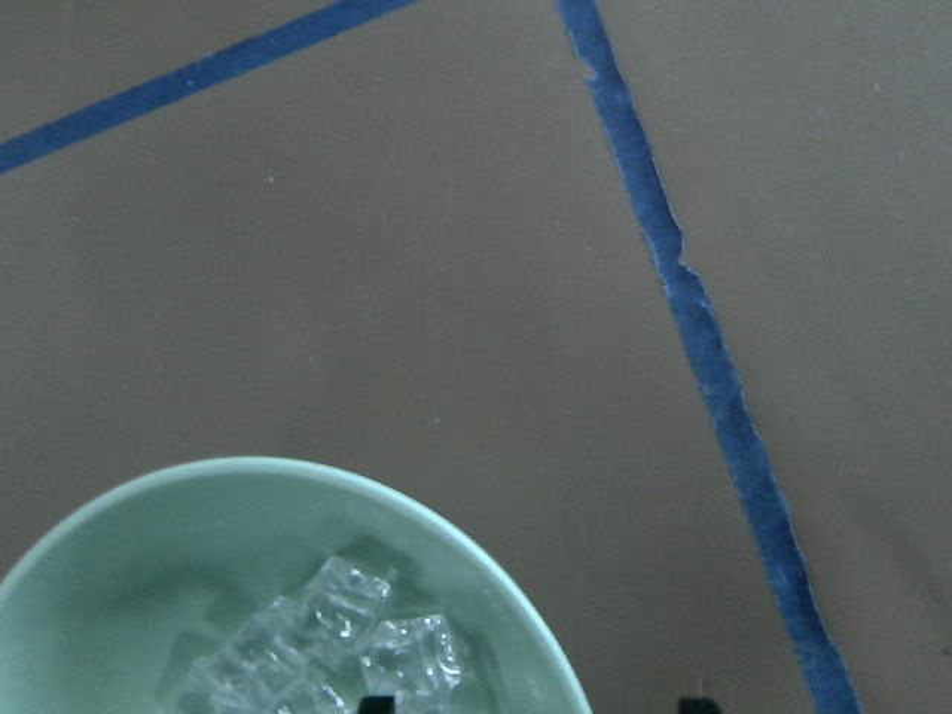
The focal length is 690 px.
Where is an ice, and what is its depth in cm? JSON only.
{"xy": [411, 661], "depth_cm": 17.2}
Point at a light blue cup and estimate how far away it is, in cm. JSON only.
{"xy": [137, 586], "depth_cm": 16.2}
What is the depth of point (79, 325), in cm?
20.5
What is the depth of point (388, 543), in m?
0.170
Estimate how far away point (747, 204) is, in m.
0.178
